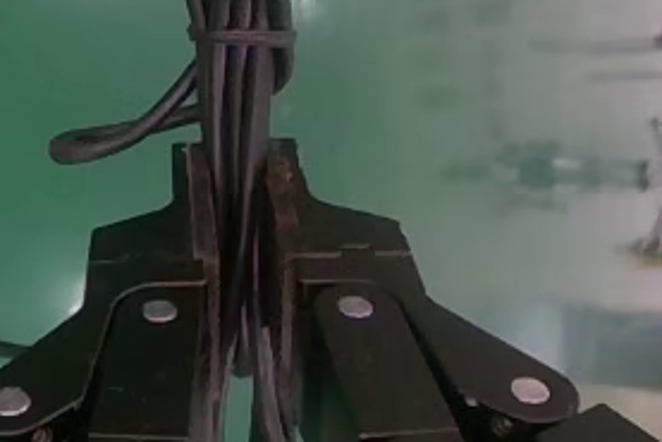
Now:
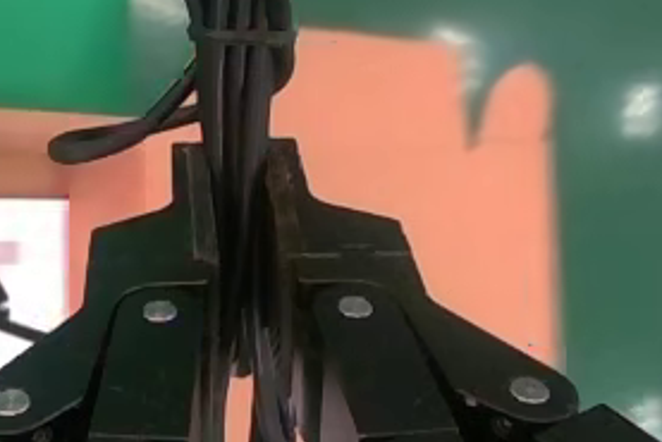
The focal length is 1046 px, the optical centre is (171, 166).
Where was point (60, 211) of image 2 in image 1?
out of view
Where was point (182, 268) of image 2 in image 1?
on the gripper
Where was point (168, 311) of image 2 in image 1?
on the gripper
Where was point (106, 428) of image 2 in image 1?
on the gripper
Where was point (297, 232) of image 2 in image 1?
on the gripper
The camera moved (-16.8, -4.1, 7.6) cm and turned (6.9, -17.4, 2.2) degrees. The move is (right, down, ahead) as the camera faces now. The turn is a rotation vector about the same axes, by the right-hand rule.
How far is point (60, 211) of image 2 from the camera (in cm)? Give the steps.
Match in image 1: out of view, so can't triangulate
Depth by eye ≈ 39.5 cm
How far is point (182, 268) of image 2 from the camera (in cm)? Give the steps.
Match in image 1: it moves with the camera, so can't triangulate
Depth by eye ≈ 12.7 cm
